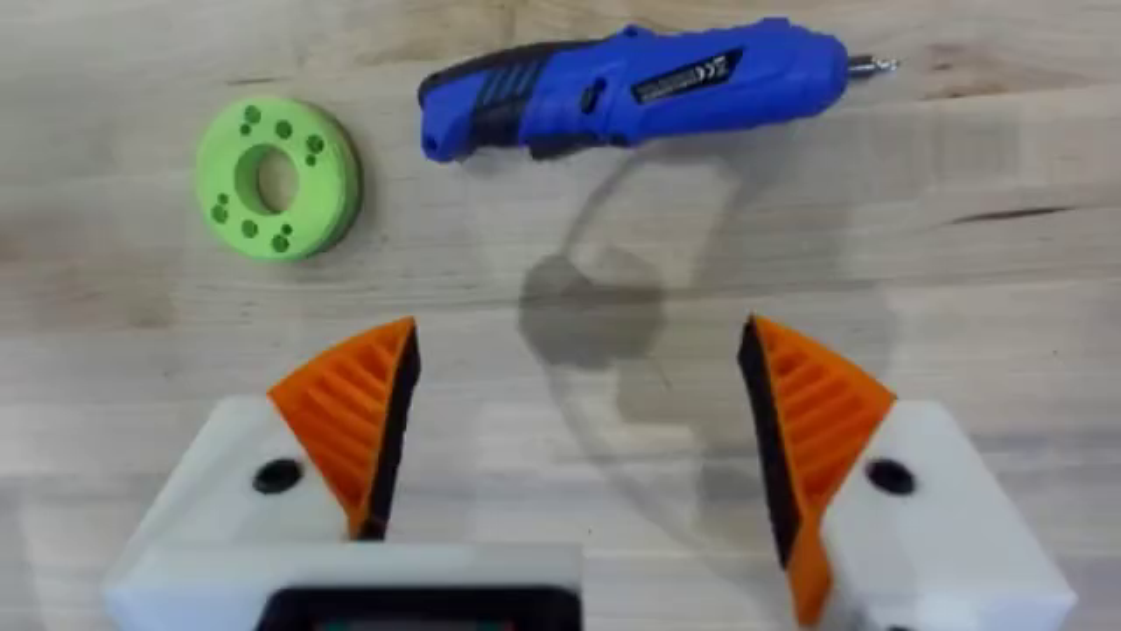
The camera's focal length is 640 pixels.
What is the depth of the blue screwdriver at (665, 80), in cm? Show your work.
Physical span ≈ 19.6 cm
Edge pixels: (423, 118), (846, 53)
Span in pixels = √((846 − 423)² + (118 − 53)²) = 428 px
Distance = focal length × physical span ÷ span in pixels = 640 × 19.6 ÷ 428 = 29.3 cm
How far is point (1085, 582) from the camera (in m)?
0.334
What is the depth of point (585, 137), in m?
0.306
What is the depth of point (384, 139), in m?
0.354
